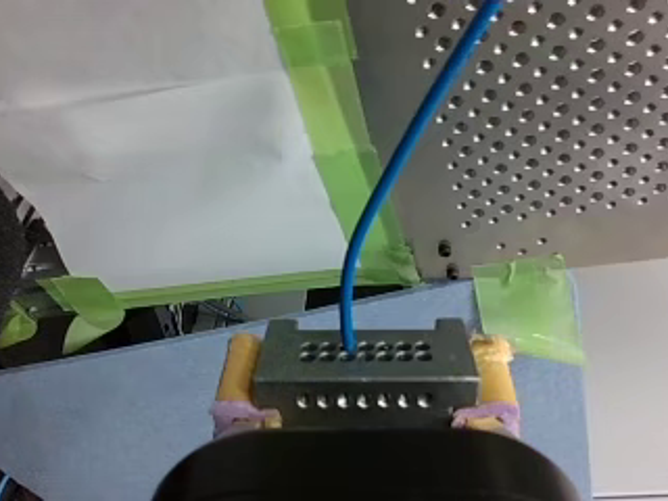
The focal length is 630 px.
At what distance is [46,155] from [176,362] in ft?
0.673

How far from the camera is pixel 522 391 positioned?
585 millimetres

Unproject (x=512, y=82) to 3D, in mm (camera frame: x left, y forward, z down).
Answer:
(-102, 357, -95)

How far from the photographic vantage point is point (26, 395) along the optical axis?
1.995 ft

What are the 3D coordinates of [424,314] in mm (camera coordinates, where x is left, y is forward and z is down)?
(-77, 530, 54)

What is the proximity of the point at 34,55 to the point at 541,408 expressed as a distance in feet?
1.680

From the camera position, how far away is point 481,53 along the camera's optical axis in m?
0.345

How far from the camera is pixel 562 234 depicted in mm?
451

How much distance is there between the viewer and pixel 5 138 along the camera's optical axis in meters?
0.461

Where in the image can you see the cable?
[374,209]

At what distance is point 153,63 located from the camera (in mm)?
381

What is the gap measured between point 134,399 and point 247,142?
32.0 centimetres

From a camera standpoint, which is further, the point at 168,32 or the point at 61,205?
the point at 61,205

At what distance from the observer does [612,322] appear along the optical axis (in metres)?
0.540

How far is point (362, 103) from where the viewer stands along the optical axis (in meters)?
0.381

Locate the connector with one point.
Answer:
(360, 376)

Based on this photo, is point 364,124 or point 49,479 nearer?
point 364,124

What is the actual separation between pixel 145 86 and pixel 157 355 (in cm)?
25.4
